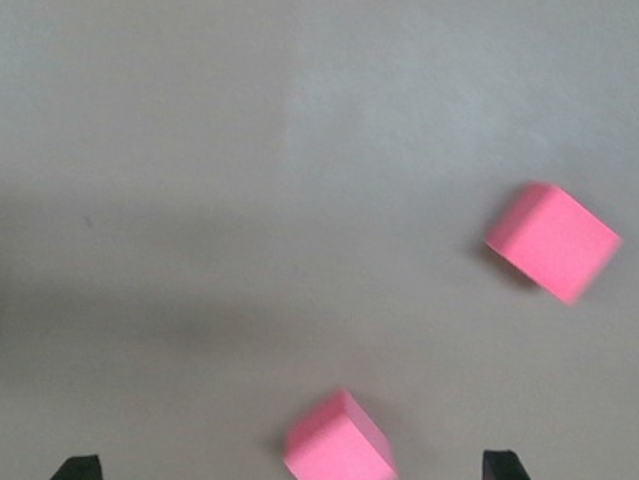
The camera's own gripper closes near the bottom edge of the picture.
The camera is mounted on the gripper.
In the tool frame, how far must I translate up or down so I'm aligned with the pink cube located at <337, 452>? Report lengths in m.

down: 0.137 m

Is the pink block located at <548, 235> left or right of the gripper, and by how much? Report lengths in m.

right: 0.163 m

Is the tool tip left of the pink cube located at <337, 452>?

yes

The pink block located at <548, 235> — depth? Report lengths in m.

0.451 m

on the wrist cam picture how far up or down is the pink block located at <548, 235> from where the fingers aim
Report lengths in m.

up: 0.023 m

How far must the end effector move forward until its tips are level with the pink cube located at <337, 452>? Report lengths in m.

0.291 m

